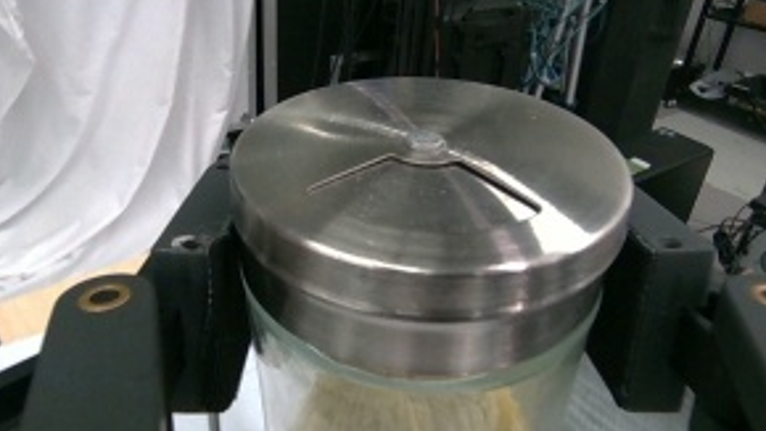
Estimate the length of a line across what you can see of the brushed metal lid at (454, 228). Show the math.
Physical size ≈ 4.8 cm
Edges: (239, 228), (624, 228)
Size in pixels = 624 − 239 = 385 px
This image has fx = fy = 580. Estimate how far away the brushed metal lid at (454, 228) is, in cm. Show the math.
Depth = focal length × physical size / size in pixels = 580 × 4.8 / 385 = 7.2 cm
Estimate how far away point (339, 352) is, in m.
0.070
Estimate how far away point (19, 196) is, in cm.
160.3
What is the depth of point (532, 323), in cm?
6.7
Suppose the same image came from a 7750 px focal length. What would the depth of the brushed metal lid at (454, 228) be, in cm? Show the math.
Depth = focal length × physical size / size in pixels = 7750 × 4.8 / 385 = 96.6 cm
